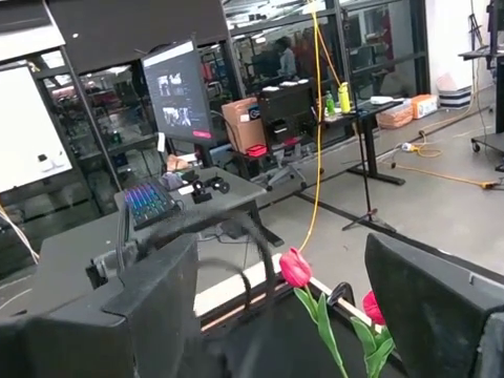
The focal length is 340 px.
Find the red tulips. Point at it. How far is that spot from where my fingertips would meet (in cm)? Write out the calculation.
Where the fingertips would meet: pixel (290, 247), depth ≈ 10.9 cm
Red tulips: pixel (295, 269), depth ≈ 43.3 cm
Forward = object depth - fingertip depth = 43.3 - 10.9 = 32.4 cm
Right of the fingertips ≈ 3.8 cm
Down from the fingertips ≈ 8.3 cm
Total distance = sqrt(forward^2 + right^2 + down^2) = sqrt(32.4^2 + 3.8^2 + 8.3^2) = 33.7 cm
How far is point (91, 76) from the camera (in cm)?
334.8
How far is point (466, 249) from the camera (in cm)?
217.8
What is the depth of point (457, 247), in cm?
222.1
